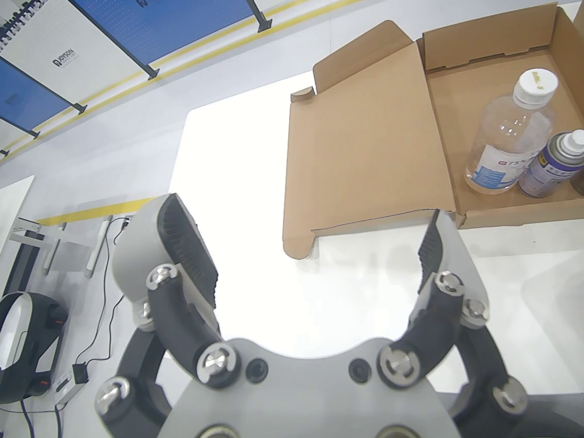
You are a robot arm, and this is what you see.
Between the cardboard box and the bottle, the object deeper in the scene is the cardboard box.
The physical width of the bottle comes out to 6 cm.
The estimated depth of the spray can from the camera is 25 cm.
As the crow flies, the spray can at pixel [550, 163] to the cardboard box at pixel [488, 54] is 26 cm.
